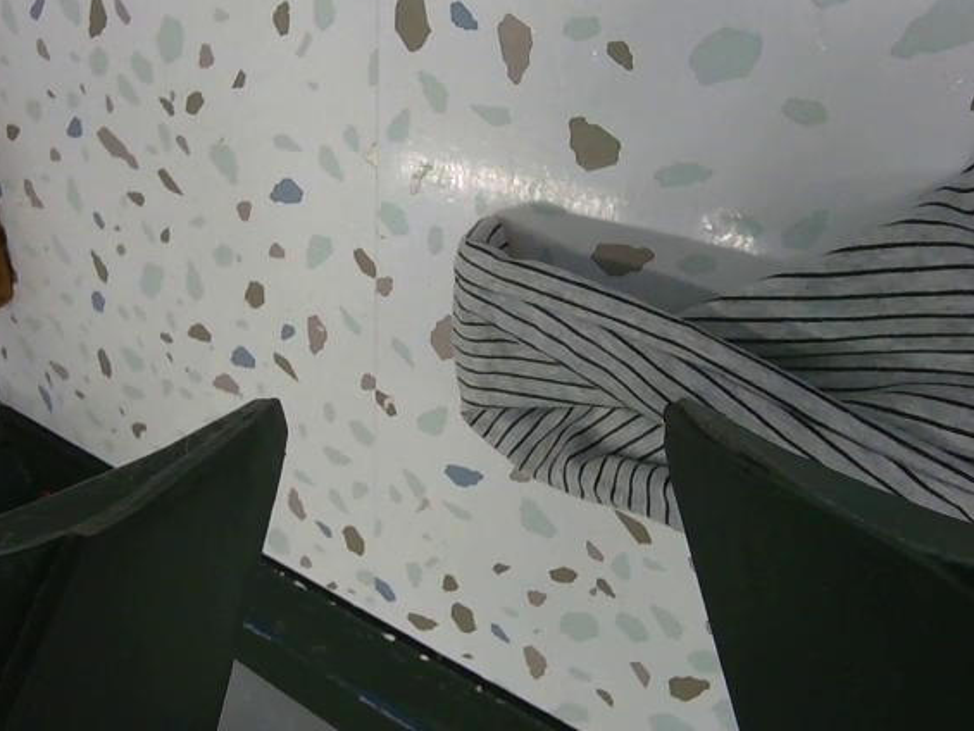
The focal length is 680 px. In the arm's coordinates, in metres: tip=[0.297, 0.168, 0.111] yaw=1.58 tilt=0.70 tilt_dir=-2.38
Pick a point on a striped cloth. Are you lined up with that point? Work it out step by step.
Striped cloth: pixel (867, 359)
Going straight down, the gripper lands at: (585, 314)
Offset right in the picture: about 0.075 m
Offset up in the picture: about -0.002 m
Picture right, in the arm's axes = (cos(yaw), sin(yaw)) = (cos(1.58), sin(1.58)) = (-0.009, 1.000)
Picture up, in the arm's axes = (-sin(yaw), cos(yaw)) = (-1.000, -0.009)
Move = offset right * picture right + offset up * picture up = 0.075 * (-0.009, 1.000) + (-0.002) * (-1.000, -0.009) = (0.001, 0.075) m
New position = tip + move = (0.297, 0.168) + (0.001, 0.075) = (0.298, 0.243) m
Distance to move = sqrt(0.001^2 + 0.075^2) = 0.075 m
Lined up (within 0.02 m)? 0.075 >= 0.02, so no
